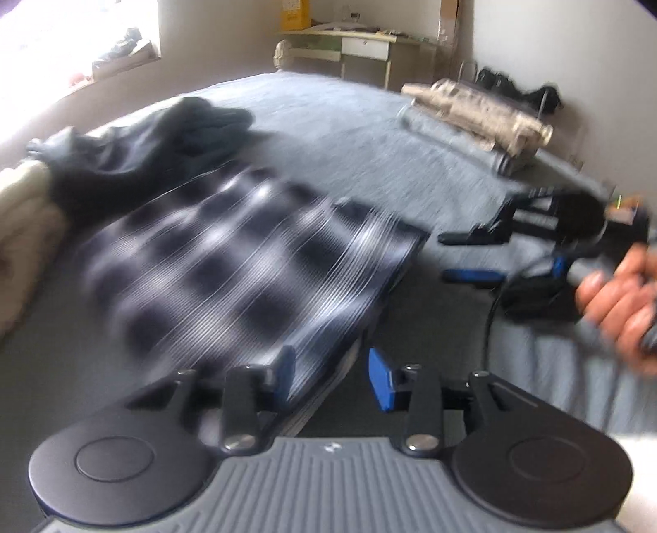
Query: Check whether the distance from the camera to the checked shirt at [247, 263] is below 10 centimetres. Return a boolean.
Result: False
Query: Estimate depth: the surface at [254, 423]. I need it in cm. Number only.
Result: 6.6
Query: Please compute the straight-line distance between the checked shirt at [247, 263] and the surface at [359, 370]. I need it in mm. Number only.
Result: 116
